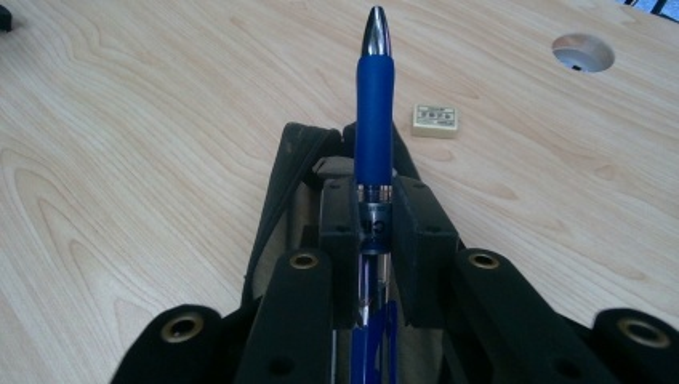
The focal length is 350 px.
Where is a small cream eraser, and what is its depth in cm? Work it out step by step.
Location: (434, 119)
Edges: (411, 120), (456, 123)
Size in the image = √((456 - 411)² + (123 - 120)²) = 45 px
Real size ≈ 3.2 cm
Depth = focal length × real size / size in the image = 350 × 3.2 / 45 = 24.9 cm
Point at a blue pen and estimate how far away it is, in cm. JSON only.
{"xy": [373, 120], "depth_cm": 10.6}
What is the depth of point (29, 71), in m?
0.321
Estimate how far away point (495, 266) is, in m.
0.072
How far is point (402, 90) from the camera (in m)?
0.288
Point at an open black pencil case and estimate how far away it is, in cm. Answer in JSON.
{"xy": [292, 172], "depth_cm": 17.4}
